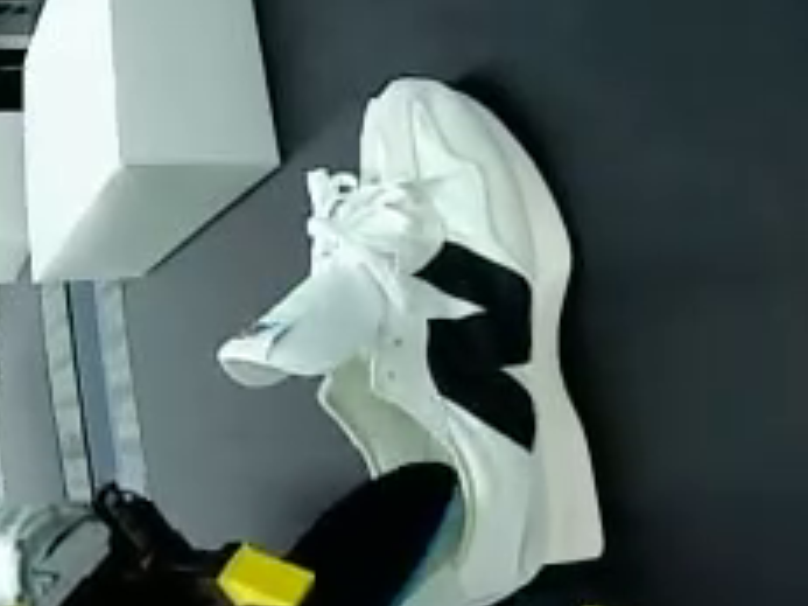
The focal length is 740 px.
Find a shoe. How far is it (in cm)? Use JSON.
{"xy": [424, 313], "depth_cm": 34.2}
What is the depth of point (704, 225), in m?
0.293
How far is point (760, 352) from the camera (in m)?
0.275
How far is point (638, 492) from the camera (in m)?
0.337
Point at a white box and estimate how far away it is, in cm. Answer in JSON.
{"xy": [145, 71], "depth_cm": 53.8}
